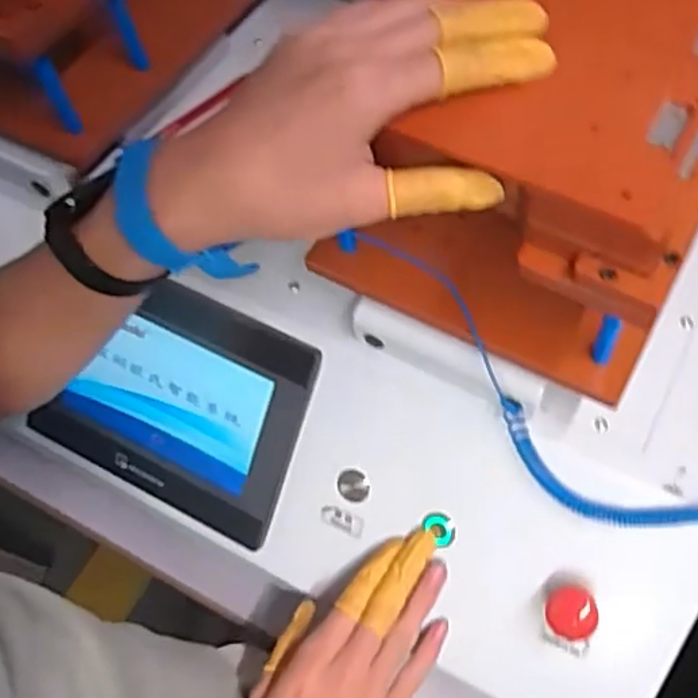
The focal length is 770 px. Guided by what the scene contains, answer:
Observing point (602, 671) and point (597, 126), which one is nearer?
point (597, 126)

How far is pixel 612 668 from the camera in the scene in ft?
1.42

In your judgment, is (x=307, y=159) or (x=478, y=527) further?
(x=478, y=527)

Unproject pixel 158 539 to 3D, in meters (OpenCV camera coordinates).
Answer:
(-0.147, 0.151, 0.641)

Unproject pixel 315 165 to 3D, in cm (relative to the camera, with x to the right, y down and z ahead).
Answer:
(-1.2, -7.4, 31.3)

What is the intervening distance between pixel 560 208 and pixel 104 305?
0.24 metres

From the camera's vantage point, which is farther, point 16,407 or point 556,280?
point 16,407

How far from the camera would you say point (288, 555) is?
51.7 centimetres

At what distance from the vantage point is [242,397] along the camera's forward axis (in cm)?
50.7

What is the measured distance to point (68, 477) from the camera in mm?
666

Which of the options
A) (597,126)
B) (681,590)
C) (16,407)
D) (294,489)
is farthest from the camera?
(294,489)

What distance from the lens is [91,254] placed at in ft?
1.17

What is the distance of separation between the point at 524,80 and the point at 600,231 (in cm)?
7.4

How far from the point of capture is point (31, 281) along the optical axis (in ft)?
1.36

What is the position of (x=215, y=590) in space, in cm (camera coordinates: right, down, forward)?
(-9.9, 18.6, 61.7)

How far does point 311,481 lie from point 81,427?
0.18 meters

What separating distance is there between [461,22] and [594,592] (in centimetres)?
30.8

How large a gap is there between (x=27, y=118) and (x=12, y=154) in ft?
0.16

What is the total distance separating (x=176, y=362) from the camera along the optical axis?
20.61 inches

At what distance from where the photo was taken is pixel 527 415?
43.3cm

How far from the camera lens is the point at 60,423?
1.887 feet

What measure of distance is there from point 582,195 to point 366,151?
0.09 m

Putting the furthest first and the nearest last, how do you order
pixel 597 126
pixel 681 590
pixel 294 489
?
pixel 294 489, pixel 681 590, pixel 597 126
